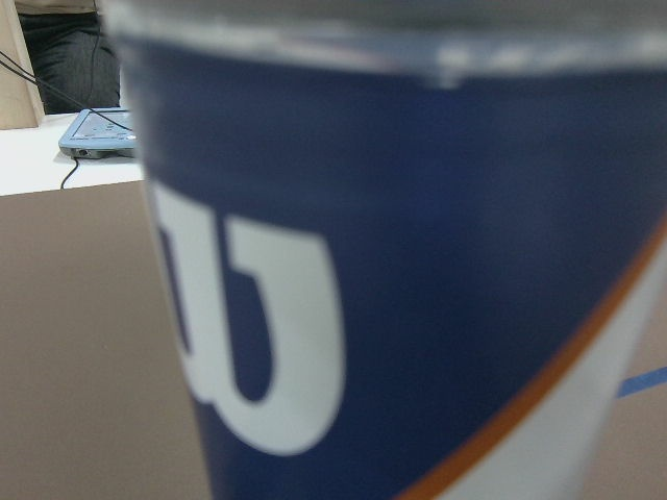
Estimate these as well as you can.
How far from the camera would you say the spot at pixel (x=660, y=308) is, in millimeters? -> Maybe 364 millimeters.
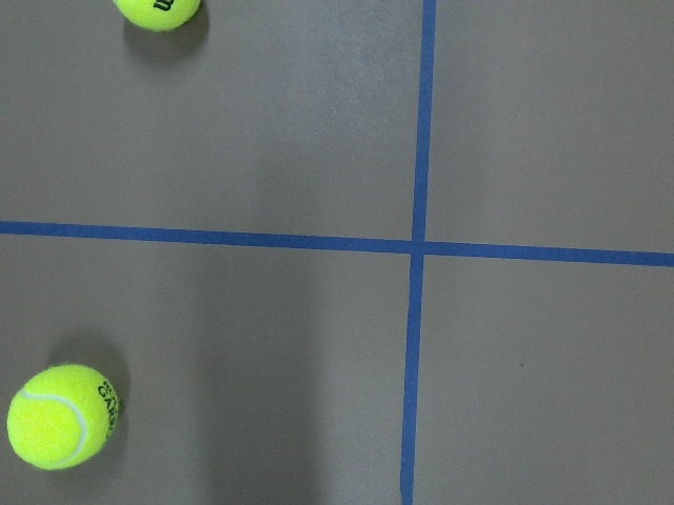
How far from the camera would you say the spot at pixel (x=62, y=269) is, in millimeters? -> Maybe 382 millimeters.
